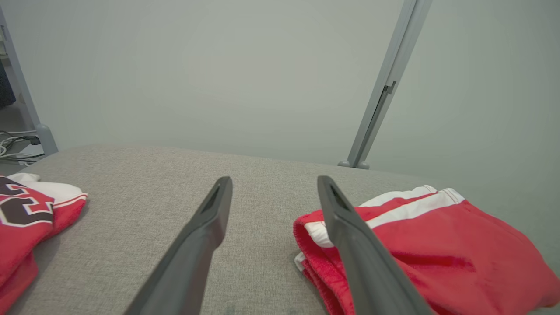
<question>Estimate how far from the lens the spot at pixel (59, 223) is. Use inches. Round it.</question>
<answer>The spot at pixel (59, 223) sits about 7 in away.</answer>
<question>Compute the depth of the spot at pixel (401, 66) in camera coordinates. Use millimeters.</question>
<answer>It's roughly 578 mm from the lens.</answer>
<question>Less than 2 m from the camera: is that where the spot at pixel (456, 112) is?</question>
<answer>Yes.</answer>
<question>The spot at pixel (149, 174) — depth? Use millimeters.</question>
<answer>I'd say 294 mm.</answer>
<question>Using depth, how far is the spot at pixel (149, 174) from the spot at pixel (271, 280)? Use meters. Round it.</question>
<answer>Estimated: 0.22 m.</answer>
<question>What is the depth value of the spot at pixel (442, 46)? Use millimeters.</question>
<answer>I'd say 550 mm.</answer>
